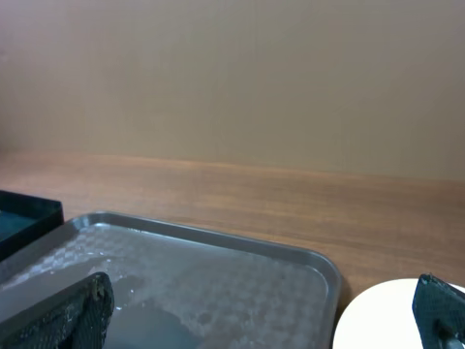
(1) left/right + up/down from the gripper axis to the grey tray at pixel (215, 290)
A) right by 5.5 cm and up by 19.2 cm B) left by 5.5 cm and down by 19.2 cm C) right by 5.5 cm and down by 19.2 cm D) left by 5.5 cm and up by 19.2 cm
Solution: B)
(2) By how much should the gripper move forward to bring its tips level with the grey tray?
A) 19.1 cm B) 11.4 cm
Solution: A)
